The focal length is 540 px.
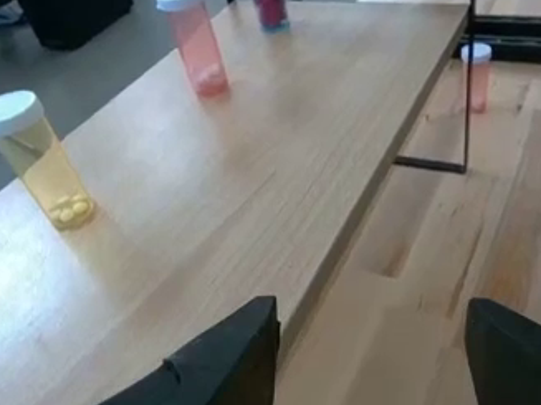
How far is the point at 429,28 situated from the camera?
13.75 inches

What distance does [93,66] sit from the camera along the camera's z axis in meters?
2.95

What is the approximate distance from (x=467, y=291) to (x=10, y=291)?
0.908 feet

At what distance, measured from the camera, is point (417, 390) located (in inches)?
12.42

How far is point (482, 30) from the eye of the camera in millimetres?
606

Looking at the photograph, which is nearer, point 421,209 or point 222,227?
point 222,227

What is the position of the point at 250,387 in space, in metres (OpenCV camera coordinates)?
(-0.003, 0.028, 0.079)

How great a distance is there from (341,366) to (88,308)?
0.586 ft

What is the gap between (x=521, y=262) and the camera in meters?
0.37

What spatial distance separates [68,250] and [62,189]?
0.03 metres

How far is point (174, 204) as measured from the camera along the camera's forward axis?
266 millimetres

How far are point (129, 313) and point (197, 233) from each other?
1.84 inches

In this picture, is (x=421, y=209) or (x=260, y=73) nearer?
(x=260, y=73)

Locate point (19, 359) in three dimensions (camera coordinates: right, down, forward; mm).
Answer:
(-96, 61, 214)

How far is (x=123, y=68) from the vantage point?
2.85m

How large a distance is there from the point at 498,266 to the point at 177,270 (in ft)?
0.81

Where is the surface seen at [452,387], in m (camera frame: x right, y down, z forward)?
(0.111, 0.113, 0.311)

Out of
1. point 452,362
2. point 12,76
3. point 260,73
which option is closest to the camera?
point 452,362

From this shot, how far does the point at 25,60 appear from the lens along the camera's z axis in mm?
3218

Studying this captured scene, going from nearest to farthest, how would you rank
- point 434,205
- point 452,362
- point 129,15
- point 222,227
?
point 222,227 < point 452,362 < point 434,205 < point 129,15

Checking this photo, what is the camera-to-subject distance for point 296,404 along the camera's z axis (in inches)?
13.00

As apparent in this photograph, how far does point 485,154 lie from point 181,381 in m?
0.45

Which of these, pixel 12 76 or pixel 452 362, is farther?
pixel 12 76
